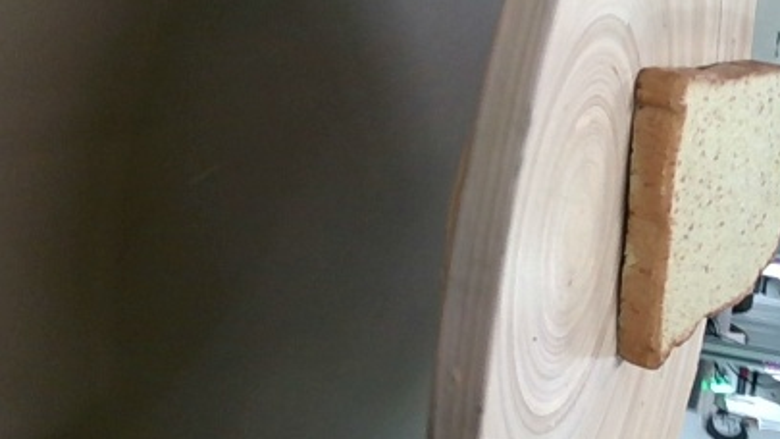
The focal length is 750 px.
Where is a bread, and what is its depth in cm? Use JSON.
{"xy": [715, 129], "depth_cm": 20.9}
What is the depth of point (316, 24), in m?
0.221
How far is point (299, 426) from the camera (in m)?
0.238
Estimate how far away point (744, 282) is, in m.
0.255
